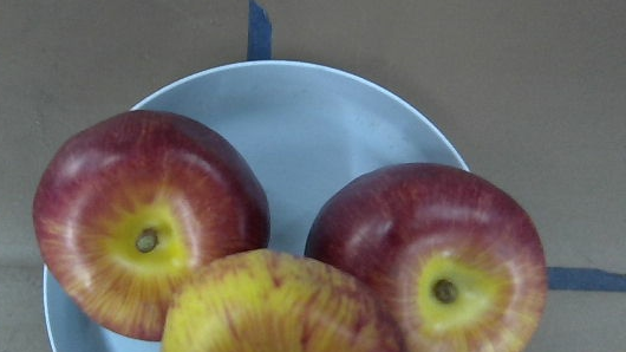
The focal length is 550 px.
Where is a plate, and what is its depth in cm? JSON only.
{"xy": [312, 126], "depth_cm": 23.1}
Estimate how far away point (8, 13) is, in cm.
23.3
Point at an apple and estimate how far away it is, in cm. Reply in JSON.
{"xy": [147, 196], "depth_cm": 16.8}
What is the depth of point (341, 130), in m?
0.231
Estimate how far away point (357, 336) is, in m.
0.120
